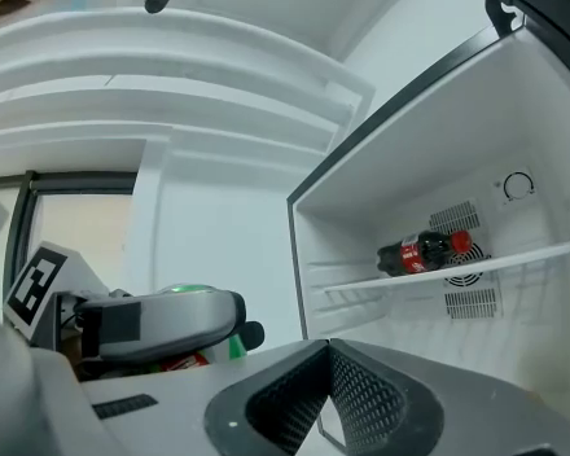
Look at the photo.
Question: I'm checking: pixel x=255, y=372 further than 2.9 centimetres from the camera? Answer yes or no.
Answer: yes

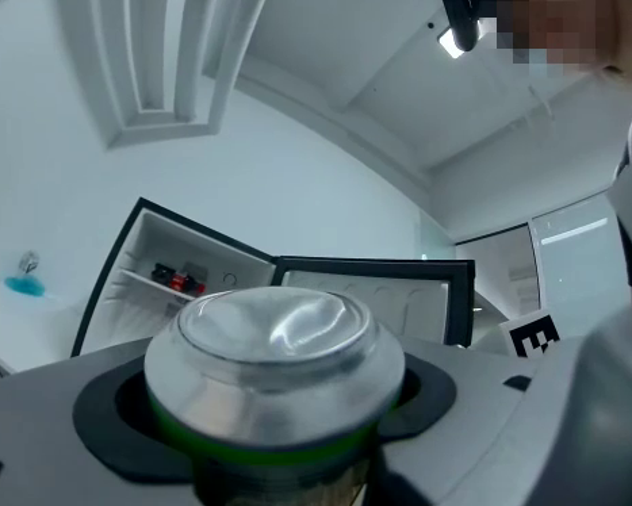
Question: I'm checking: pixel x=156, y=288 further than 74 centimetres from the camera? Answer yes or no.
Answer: no

